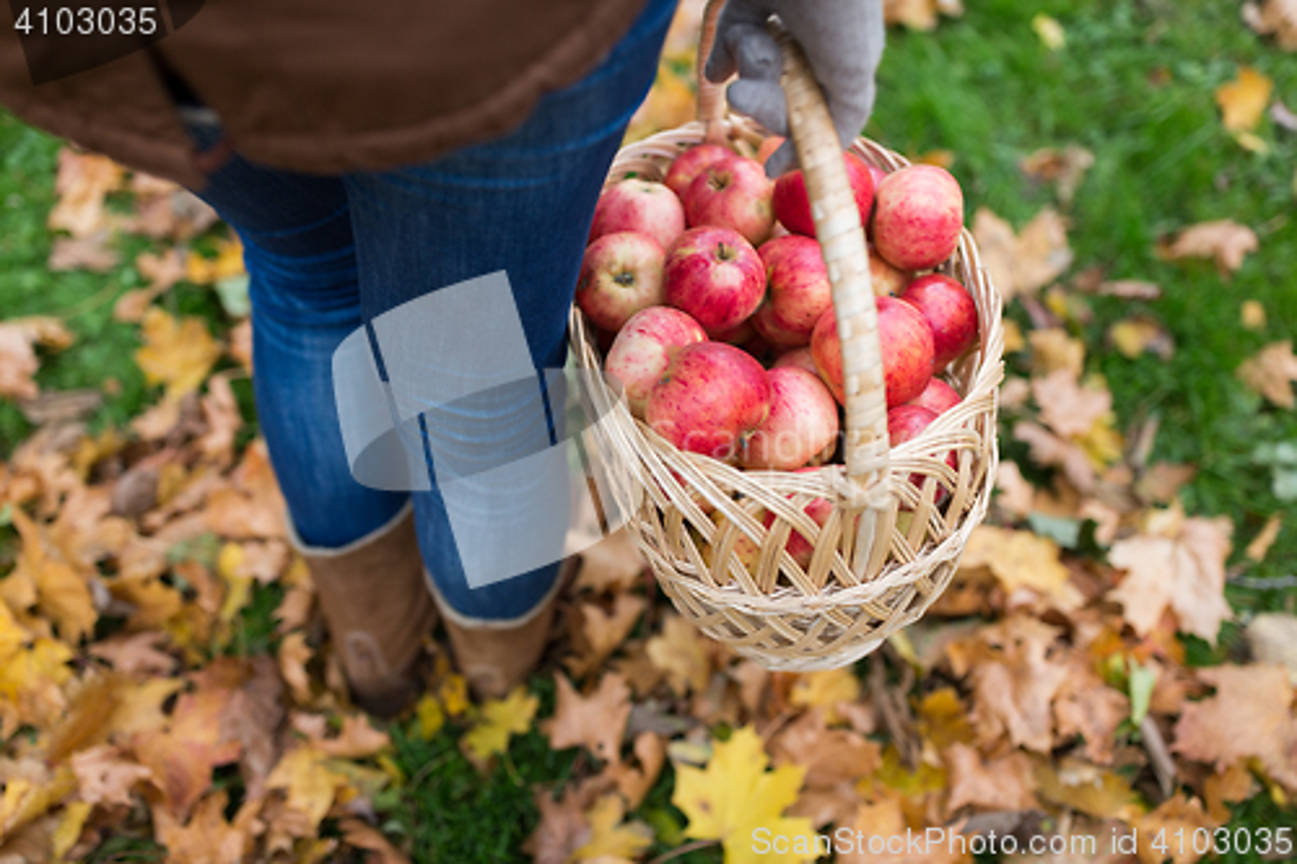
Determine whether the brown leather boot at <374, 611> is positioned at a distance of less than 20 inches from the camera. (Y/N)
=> N.
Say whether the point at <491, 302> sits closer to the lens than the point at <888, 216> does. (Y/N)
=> Y.
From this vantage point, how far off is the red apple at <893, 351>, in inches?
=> 31.3 inches.
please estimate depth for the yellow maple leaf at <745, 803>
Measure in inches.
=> 35.4 inches.
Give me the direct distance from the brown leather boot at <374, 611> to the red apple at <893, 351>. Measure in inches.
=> 19.3 inches.
